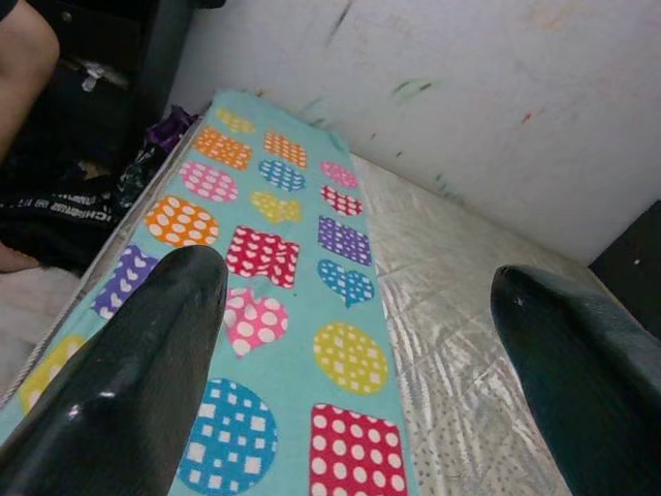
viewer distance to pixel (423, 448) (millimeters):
595
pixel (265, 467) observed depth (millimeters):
458
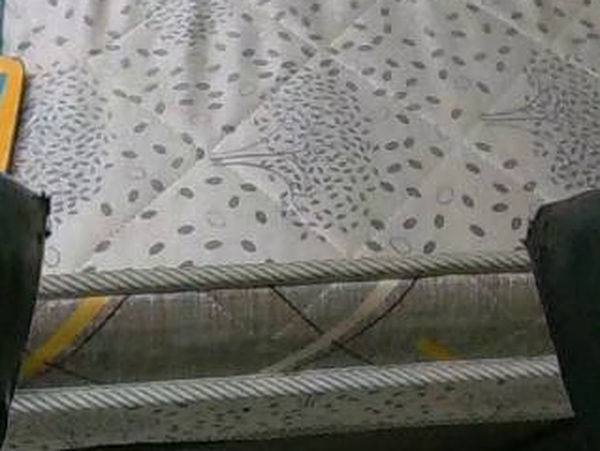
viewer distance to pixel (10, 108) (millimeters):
398
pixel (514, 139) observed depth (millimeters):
444
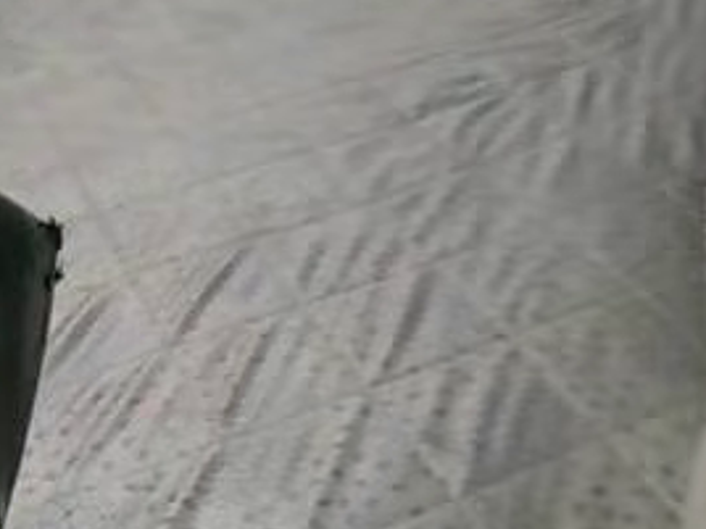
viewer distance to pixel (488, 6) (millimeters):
1064
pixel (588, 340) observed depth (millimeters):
671
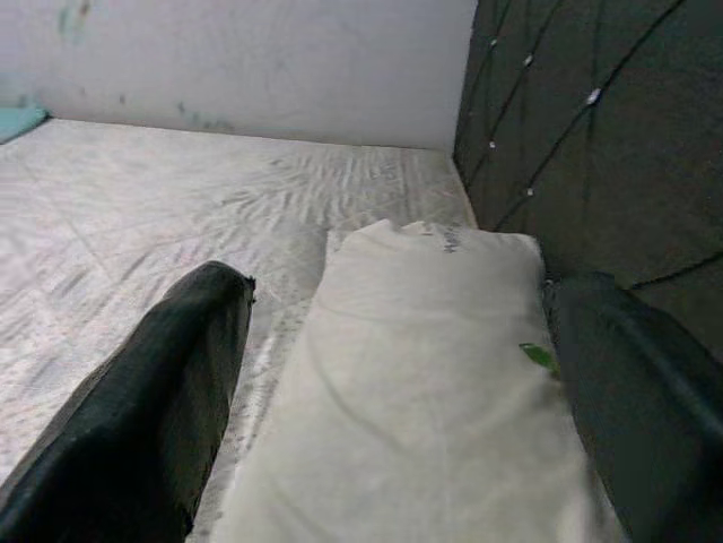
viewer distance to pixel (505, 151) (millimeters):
852
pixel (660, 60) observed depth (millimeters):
425
